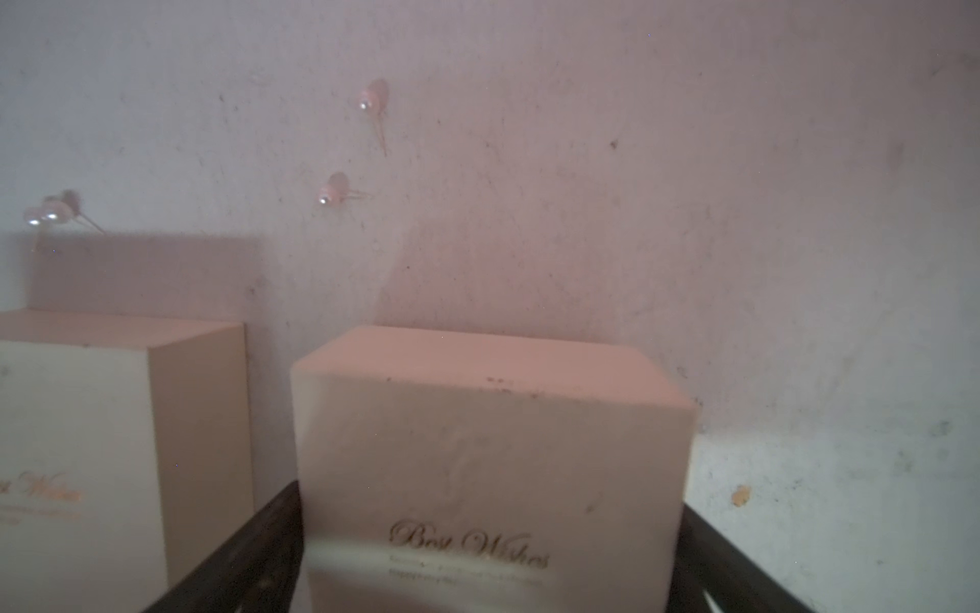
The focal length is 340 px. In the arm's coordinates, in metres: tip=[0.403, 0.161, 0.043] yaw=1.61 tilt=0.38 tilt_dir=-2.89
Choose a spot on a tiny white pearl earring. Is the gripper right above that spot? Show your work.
Tiny white pearl earring: pixel (372, 100)
Spot straight below the gripper: (476, 501)
Gap right in the image ≈ -0.035 m
Gap up in the image ≈ 0.109 m
Image right, in the arm's axes = (cos(yaw), sin(yaw)) = (cos(1.61), sin(1.61)) = (-0.039, 0.999)
Image up, in the arm's axes = (-sin(yaw), cos(yaw)) = (-0.999, -0.039)
Move = gap right * image right + gap up * image up = -0.035 * (-0.039, 0.999) + 0.109 * (-0.999, -0.039) = (-0.108, -0.039) m
New position = tip + move = (0.403, 0.161) + (-0.108, -0.039) = (0.295, 0.122) m
Length of the move = sqrt((-0.108)^2 + (-0.039)^2) = 0.115 m
Lined up (within 0.02 m)? 0.115 >= 0.02, so no
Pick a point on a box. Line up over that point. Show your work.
Box: pixel (491, 535)
Spot straight below the gripper: (476, 501)
Gap right in the image ≈ 0.005 m
Gap up in the image ≈ 0.003 m
Image right, in the arm's axes = (cos(yaw), sin(yaw)) = (cos(1.61), sin(1.61)) = (-0.039, 0.999)
Image up, in the arm's axes = (-sin(yaw), cos(yaw)) = (-0.999, -0.039)
Move = gap right * image right + gap up * image up = 0.005 * (-0.039, 0.999) + 0.003 * (-0.999, -0.039) = (-0.003, 0.005) m
New position = tip + move = (0.403, 0.161) + (-0.003, 0.005) = (0.400, 0.166) m
Length of the move = sqrt((-0.003)^2 + 0.005^2) = 0.006 m
Lined up already (within 0.02 m)? 0.006 < 0.02, so yes
